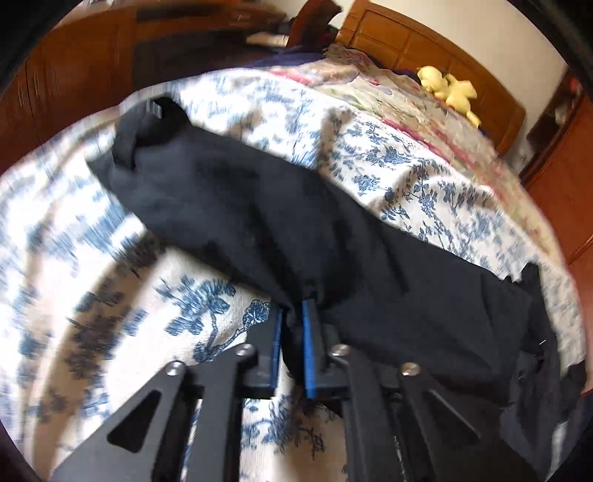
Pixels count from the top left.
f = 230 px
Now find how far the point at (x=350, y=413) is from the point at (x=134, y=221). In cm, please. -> 15.8 centimeters
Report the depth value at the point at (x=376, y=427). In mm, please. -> 41 millimeters
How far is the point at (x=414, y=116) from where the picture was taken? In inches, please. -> 22.8 inches
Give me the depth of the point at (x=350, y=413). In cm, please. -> 5.1 centimeters
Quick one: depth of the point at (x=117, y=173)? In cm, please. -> 13.3 centimeters
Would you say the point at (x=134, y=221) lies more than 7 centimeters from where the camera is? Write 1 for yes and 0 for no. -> 1
